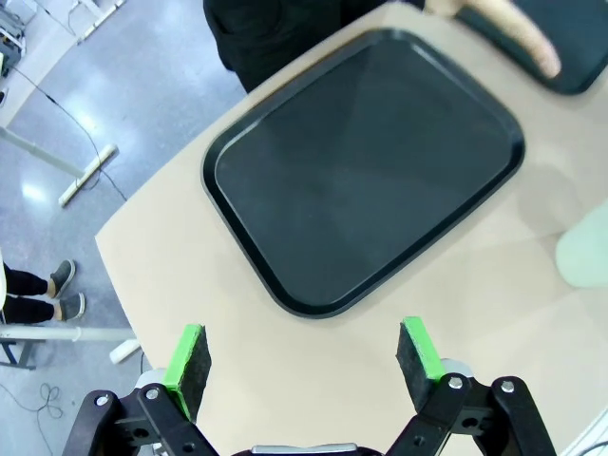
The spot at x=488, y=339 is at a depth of 31 centimeters.
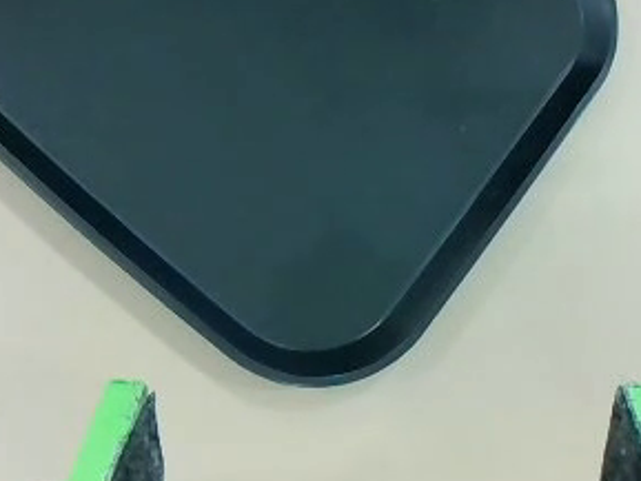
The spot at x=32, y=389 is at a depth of 32 centimeters.
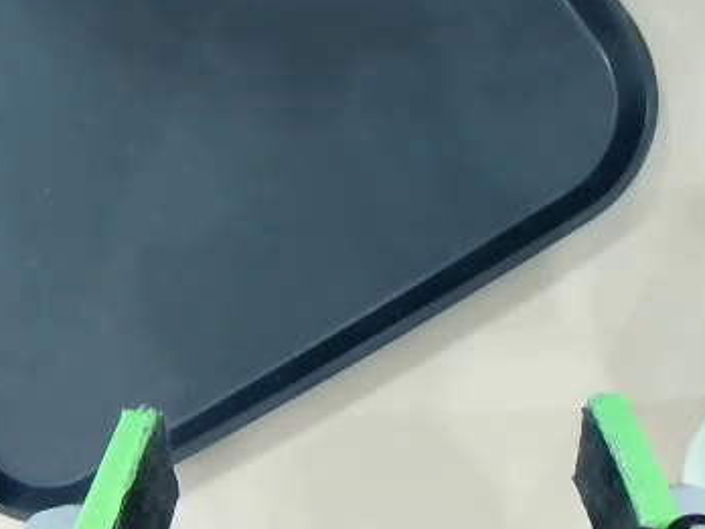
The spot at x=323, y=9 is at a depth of 30 centimeters.
